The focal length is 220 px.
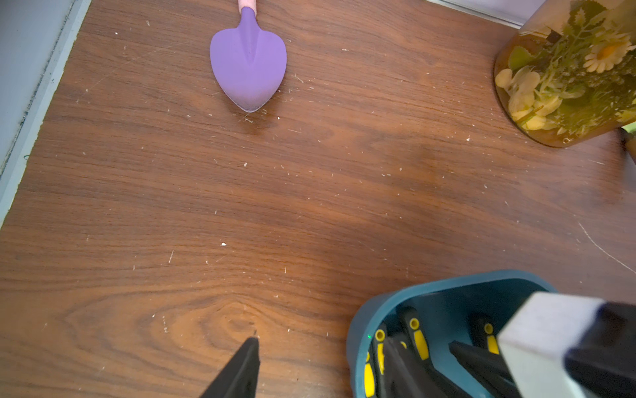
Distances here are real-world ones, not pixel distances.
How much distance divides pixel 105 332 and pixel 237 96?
20.4cm

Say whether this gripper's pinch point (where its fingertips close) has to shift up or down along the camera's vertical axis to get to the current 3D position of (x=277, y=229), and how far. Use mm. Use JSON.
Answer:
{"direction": "up", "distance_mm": 39}

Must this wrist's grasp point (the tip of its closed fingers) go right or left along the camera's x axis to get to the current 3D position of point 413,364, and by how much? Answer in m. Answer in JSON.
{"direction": "right", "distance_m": 0.032}

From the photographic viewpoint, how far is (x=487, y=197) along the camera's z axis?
243 mm

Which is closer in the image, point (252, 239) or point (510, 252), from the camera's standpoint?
point (252, 239)

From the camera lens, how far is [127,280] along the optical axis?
0.176 metres

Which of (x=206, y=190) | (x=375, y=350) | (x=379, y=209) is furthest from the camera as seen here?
(x=379, y=209)

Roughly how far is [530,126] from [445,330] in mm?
237

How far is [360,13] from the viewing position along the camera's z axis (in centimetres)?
26.7

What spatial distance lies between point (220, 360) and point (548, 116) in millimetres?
390

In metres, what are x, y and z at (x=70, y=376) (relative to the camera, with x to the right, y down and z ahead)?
(-0.178, 0.107, 0.159)

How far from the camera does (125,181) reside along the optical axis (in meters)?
0.190

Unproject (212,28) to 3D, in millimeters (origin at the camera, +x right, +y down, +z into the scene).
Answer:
(-109, -181, 231)

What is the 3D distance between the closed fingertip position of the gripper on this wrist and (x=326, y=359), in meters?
0.109

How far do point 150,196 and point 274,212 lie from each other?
0.105 metres

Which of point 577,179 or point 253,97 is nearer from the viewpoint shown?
point 253,97

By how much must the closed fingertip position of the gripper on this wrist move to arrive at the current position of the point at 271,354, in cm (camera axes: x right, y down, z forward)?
(-3.8, 5.4, 8.5)

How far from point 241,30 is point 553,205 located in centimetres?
38.5

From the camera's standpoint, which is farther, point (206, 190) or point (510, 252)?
point (510, 252)

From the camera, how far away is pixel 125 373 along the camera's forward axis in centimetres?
16.4

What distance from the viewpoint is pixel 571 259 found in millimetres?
246

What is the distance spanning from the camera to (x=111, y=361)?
0.164 m

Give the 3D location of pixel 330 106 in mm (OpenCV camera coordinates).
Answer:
(13, -106, 235)

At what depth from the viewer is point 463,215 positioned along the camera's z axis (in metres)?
0.234

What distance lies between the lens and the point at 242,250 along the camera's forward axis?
0.633 ft

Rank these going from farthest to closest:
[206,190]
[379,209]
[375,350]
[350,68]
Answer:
1. [350,68]
2. [379,209]
3. [206,190]
4. [375,350]

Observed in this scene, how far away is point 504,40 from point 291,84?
292mm
